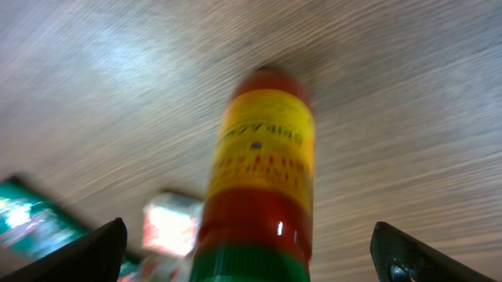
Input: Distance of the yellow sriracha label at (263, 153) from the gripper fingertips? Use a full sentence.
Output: The distance separating the yellow sriracha label at (263, 153) from the fingertips is 1.6 inches.
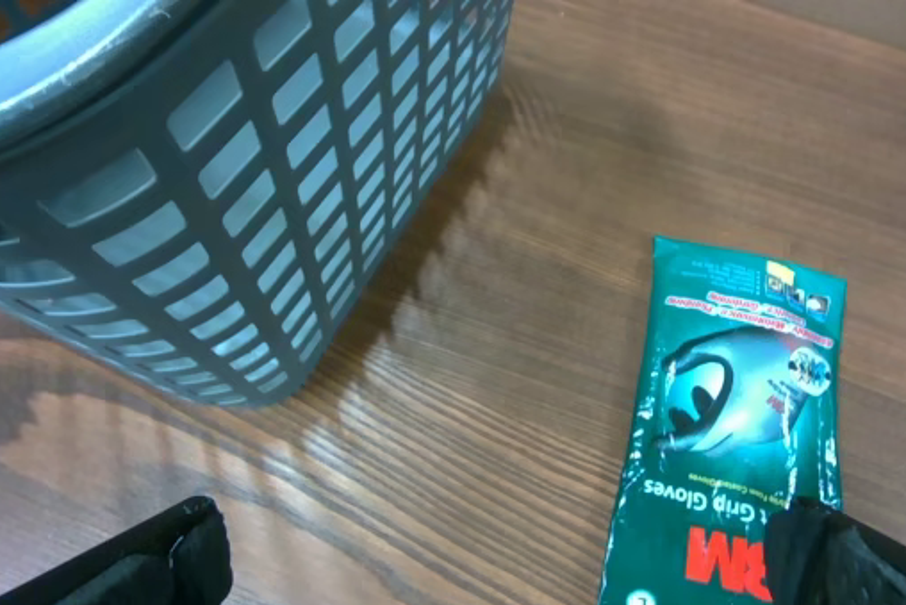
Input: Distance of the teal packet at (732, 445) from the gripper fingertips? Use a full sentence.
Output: The distance separating the teal packet at (732, 445) from the fingertips is 11.7 inches.
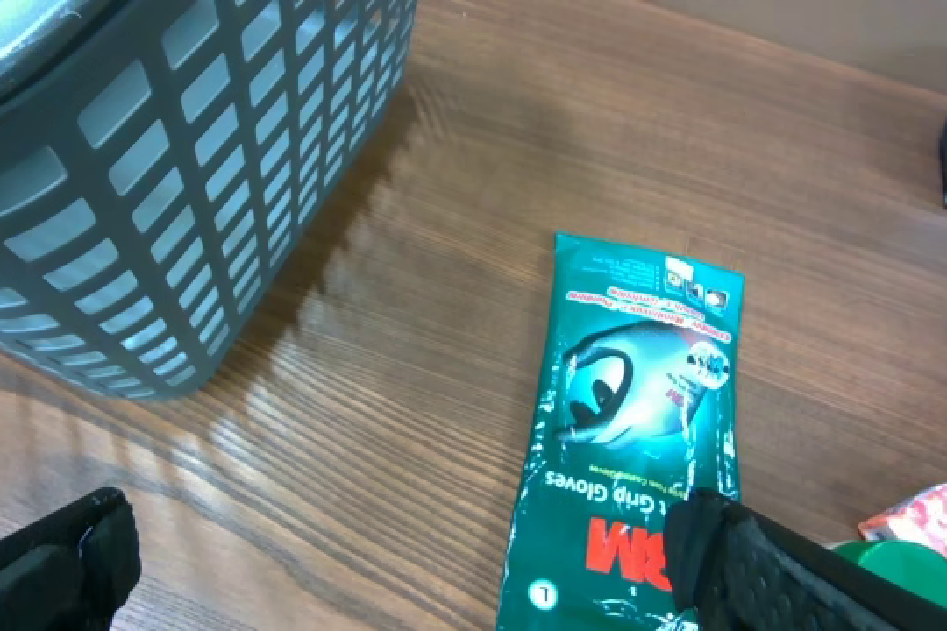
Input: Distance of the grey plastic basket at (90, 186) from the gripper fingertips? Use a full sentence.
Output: The distance separating the grey plastic basket at (90, 186) from the fingertips is 5.4 inches.
